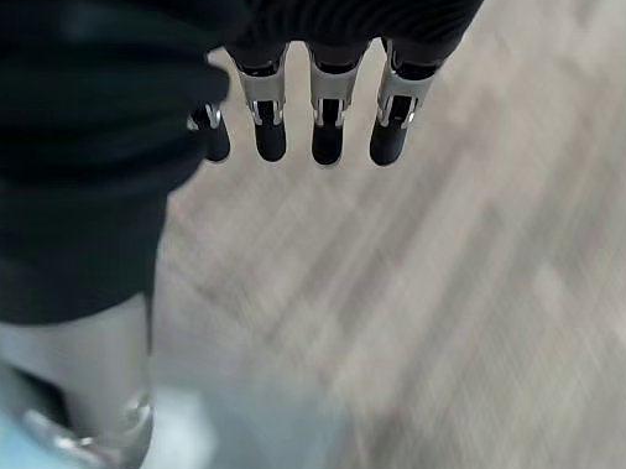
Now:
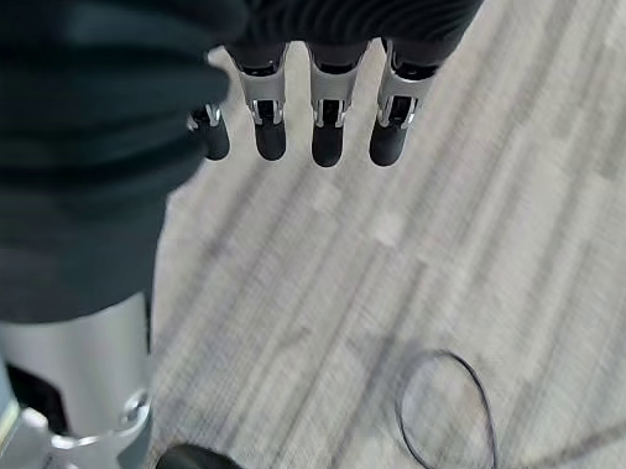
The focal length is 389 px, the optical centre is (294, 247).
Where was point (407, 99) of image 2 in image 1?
on the gripper
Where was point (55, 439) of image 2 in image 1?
on the gripper
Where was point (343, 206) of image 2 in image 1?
[589, 325]
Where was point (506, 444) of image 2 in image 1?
out of view
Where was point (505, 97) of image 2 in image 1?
out of view
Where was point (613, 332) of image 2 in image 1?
out of view
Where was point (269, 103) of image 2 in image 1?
on the gripper
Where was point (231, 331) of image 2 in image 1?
[469, 444]
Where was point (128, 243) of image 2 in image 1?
on the gripper
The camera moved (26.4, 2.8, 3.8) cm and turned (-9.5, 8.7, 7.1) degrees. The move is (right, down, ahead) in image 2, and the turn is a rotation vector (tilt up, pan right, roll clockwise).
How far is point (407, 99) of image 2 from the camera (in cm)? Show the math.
Same point in image 1: it moves with the camera, so can't triangulate
Depth by eye ≈ 14.5 cm
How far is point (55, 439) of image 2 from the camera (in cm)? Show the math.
Same point in image 1: it moves with the camera, so can't triangulate
Depth by eye ≈ 7.2 cm
